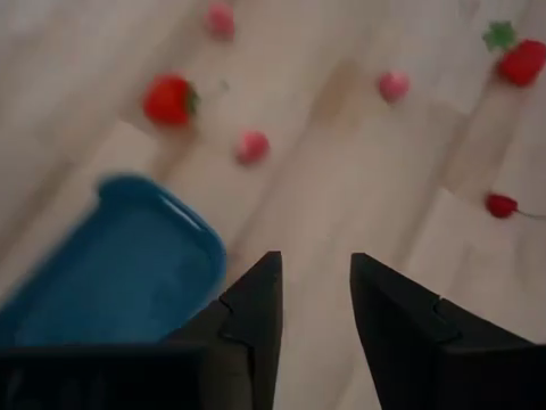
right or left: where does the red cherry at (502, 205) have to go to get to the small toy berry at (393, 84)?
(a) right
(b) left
(b)
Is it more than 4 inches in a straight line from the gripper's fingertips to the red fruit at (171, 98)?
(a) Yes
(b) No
(a)
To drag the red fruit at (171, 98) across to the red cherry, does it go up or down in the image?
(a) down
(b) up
(a)
